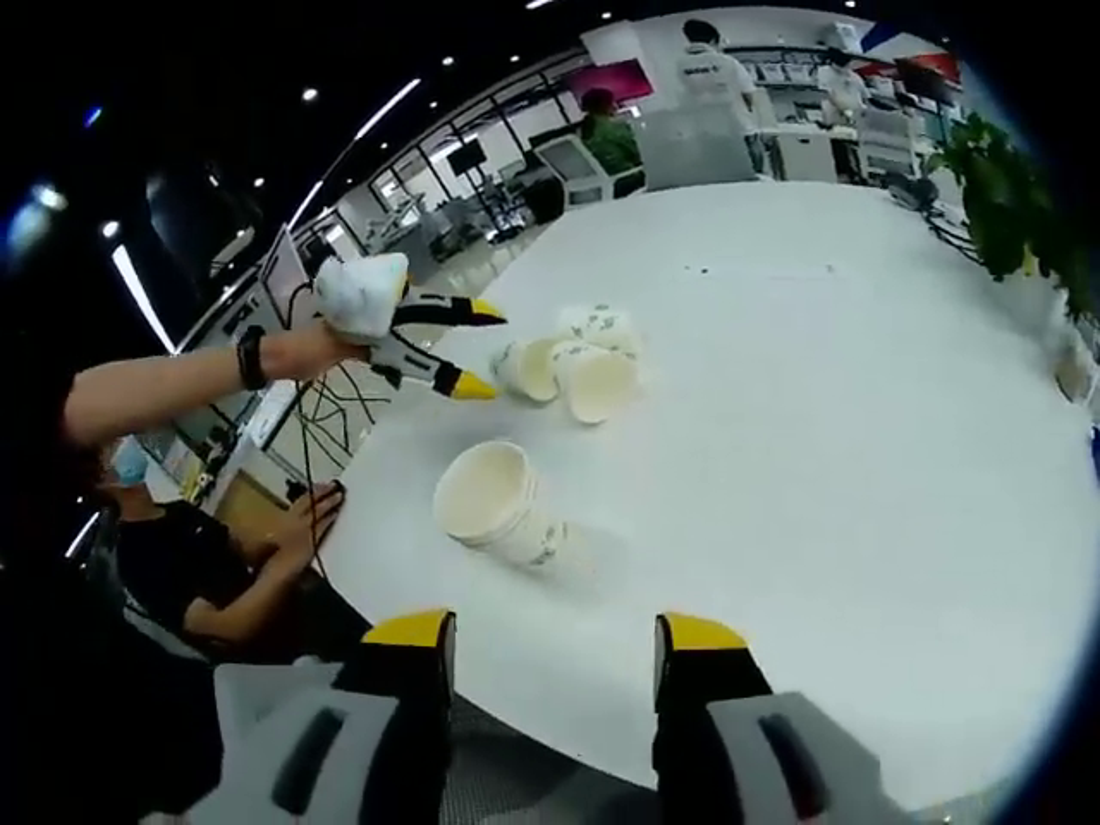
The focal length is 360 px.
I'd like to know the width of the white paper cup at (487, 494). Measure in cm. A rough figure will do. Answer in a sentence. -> The real-world width of the white paper cup at (487, 494) is close to 6 cm.
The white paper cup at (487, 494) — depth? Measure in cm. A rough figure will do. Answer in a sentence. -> The estimated depth of the white paper cup at (487, 494) from the camera is 24 cm.
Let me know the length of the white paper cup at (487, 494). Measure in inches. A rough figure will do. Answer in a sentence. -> Along its longest axis, the white paper cup at (487, 494) measures 3 in.
